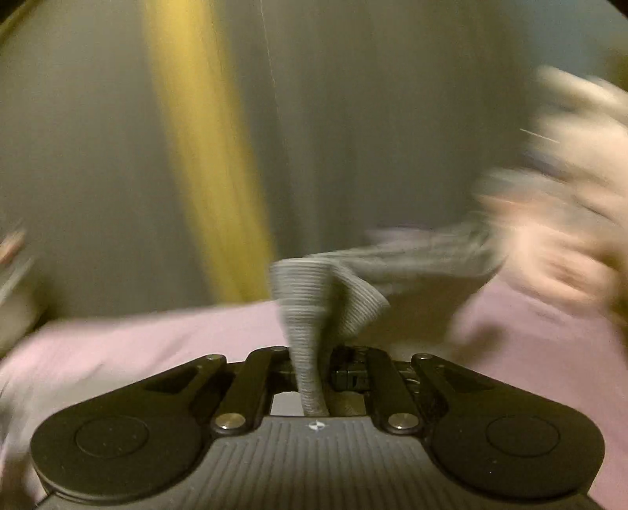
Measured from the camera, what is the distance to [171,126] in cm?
72.7

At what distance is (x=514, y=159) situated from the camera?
1.003 metres

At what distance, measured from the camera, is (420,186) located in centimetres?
100.6

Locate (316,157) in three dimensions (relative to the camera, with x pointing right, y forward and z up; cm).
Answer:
(0.2, 89.6, 36.7)

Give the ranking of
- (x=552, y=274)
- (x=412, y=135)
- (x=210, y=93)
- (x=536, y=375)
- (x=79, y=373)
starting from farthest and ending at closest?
(x=412, y=135) > (x=210, y=93) > (x=79, y=373) > (x=552, y=274) > (x=536, y=375)

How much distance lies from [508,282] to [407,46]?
0.863 m

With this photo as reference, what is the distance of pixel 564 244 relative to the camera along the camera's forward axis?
0.273 m

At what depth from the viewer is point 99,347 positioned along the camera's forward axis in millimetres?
502

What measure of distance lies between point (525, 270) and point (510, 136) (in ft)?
3.235

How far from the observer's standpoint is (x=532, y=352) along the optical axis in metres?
0.277

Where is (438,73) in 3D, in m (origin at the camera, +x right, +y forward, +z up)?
(0.443, 0.826, 0.722)

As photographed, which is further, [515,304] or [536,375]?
[515,304]

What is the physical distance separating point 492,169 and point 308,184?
77.7cm

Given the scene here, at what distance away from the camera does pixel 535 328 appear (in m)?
0.309

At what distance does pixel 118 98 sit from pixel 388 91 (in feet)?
2.846

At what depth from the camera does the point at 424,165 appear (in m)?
0.974

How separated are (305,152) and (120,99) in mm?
628

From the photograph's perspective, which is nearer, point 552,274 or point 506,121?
point 552,274

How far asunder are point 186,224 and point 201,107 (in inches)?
15.16

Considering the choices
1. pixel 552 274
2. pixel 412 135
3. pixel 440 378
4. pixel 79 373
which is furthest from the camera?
pixel 412 135

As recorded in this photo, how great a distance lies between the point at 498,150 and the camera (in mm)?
983

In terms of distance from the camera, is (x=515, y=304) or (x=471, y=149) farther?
(x=471, y=149)

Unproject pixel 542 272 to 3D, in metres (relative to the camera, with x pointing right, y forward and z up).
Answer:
(0.317, 0.325, 0.000)
